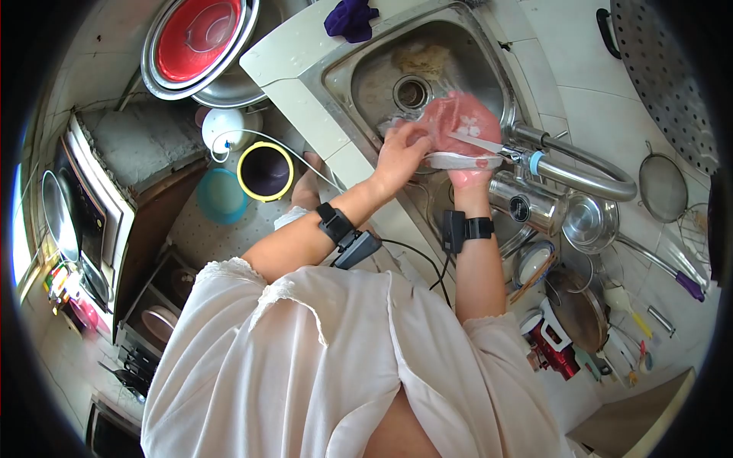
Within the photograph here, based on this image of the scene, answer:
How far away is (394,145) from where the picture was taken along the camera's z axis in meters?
0.352

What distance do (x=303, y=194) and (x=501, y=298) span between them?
644 mm

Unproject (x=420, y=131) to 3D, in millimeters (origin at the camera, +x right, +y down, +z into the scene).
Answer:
(86, -171, 380)

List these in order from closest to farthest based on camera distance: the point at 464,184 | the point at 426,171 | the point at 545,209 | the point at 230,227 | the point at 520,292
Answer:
1. the point at 545,209
2. the point at 464,184
3. the point at 426,171
4. the point at 520,292
5. the point at 230,227

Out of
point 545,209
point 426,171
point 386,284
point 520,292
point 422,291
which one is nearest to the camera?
point 545,209

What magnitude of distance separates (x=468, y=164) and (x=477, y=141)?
0.183ft

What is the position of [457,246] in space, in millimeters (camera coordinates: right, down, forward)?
(140, 29, 364)

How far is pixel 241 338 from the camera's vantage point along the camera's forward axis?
15.2cm

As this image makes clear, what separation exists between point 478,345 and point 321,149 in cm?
41.5

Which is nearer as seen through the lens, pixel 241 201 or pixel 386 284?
pixel 386 284

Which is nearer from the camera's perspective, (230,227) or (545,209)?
(545,209)

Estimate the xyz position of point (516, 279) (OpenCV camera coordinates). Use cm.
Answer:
(47.1, 16.4, 64.0)

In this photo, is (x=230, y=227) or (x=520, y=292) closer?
(x=520, y=292)

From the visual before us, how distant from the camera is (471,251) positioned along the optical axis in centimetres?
36.4

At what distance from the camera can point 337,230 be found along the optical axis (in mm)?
315

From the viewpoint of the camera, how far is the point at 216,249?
132.1cm

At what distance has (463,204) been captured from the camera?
1.259 feet

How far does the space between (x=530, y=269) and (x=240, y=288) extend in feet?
2.651

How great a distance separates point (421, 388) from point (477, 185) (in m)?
0.331

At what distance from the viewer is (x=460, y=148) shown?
1.239 feet

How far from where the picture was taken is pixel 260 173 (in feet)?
3.770

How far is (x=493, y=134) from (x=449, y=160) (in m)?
0.105

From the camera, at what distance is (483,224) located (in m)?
0.364
